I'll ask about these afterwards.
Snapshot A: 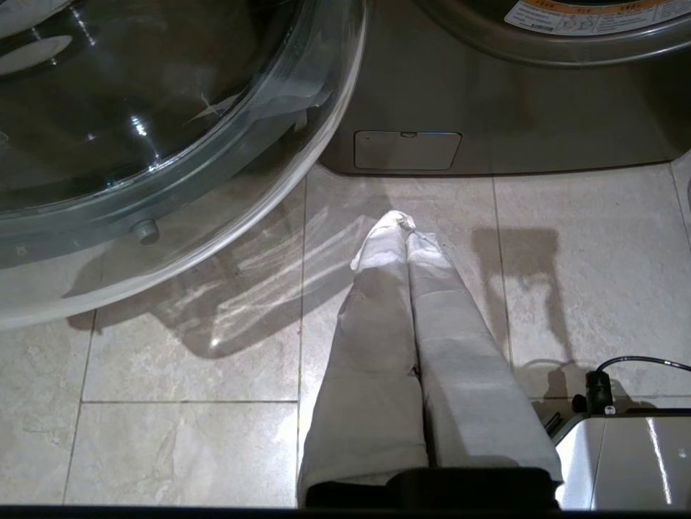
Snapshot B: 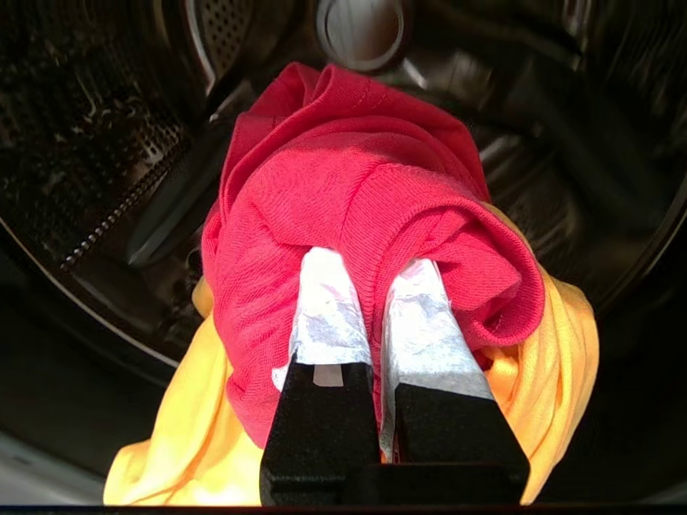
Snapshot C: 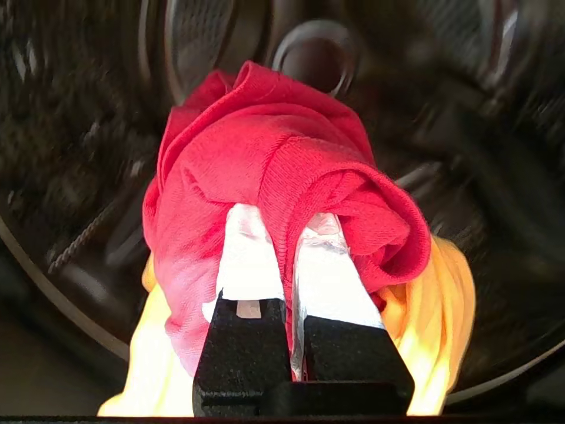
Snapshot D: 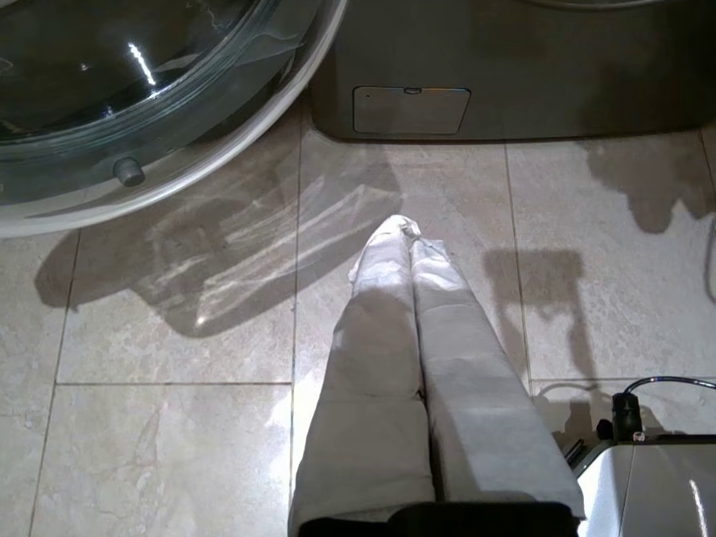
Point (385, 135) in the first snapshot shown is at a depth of 71 cm.
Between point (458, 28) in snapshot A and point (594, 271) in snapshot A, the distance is 48 cm.
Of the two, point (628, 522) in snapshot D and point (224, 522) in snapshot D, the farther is point (224, 522) in snapshot D.
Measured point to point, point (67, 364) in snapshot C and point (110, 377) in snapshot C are 4 cm apart.
